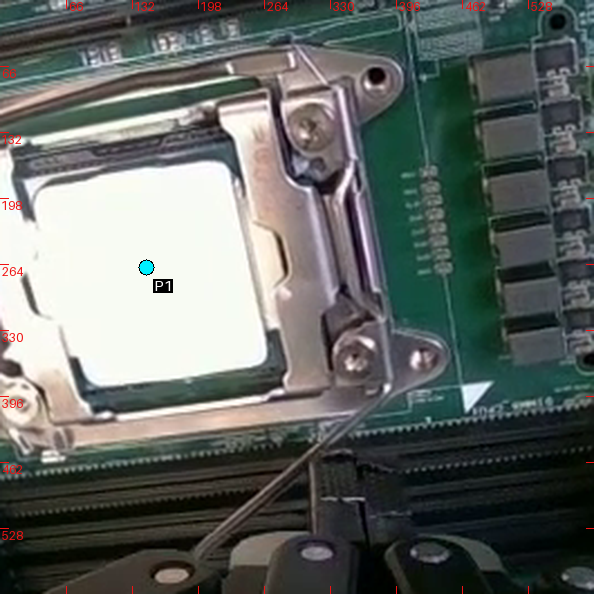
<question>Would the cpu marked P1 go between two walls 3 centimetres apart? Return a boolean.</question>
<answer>False</answer>
